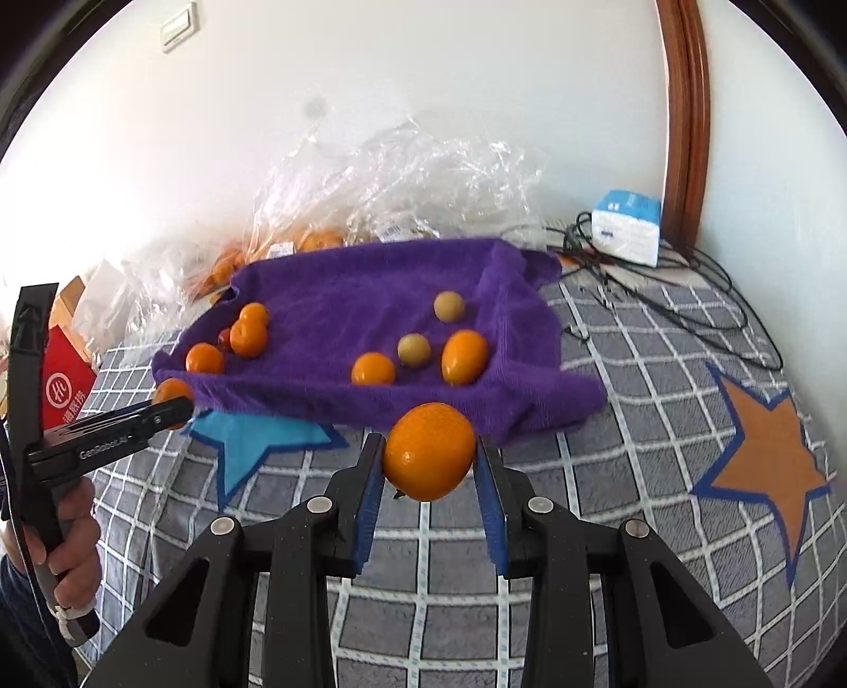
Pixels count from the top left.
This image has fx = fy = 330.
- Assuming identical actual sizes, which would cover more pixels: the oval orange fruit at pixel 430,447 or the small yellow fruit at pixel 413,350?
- The oval orange fruit.
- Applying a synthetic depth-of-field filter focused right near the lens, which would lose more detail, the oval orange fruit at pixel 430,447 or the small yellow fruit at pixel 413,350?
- The small yellow fruit.
